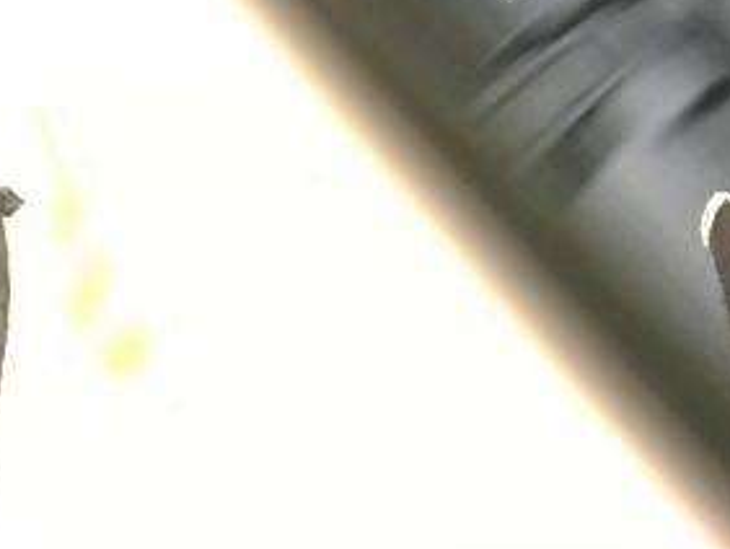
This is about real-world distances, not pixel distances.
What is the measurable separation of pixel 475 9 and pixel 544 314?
2.73 inches

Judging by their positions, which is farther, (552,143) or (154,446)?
(552,143)

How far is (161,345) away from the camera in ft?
0.56

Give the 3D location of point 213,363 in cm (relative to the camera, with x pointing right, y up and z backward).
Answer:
(-2.6, -1.5, -17.3)

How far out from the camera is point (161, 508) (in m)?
0.15

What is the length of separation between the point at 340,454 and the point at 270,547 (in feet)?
0.07

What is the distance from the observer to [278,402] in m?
0.17

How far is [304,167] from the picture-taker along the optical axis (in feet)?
0.68

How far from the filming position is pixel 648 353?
0.20 metres

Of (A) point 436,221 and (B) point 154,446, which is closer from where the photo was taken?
(B) point 154,446

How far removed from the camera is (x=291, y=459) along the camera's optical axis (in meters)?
0.17

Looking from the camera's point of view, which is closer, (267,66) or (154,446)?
(154,446)

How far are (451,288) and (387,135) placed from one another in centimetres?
3.7

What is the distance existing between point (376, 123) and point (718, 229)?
0.409 ft

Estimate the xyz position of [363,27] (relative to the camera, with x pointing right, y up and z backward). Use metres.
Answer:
(-0.001, 0.053, -0.220)

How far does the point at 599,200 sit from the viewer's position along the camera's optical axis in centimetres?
21.2

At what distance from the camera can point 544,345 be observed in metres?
0.21

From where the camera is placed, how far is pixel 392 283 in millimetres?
200

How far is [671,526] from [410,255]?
72 millimetres

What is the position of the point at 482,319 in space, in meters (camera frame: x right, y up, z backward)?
(0.023, -0.009, -0.205)
